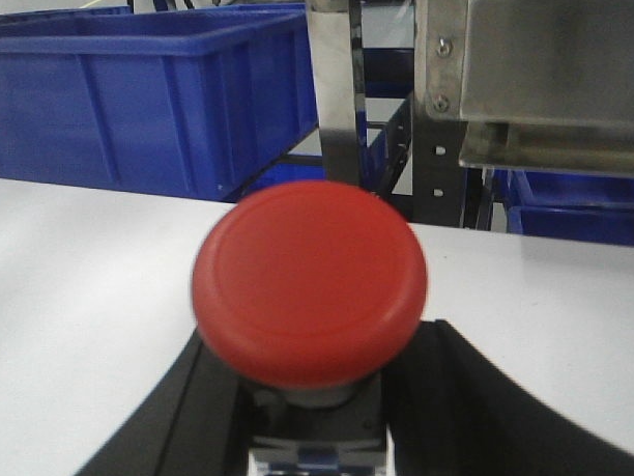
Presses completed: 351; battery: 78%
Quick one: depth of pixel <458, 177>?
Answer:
49.4cm
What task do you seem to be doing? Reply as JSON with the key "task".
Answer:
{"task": "holding or moving a round red object over a white surface"}
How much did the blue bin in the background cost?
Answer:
Can't tell from the photo.
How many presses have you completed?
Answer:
I have completed 351 presses.
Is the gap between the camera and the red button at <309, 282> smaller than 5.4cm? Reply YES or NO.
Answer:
NO
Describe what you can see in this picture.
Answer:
A rounded red object sits close to the camera in front of dark gripper-like parts, above a white surface, with a blue bin and metal framing behind.
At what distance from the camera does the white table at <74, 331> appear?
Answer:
36.0cm
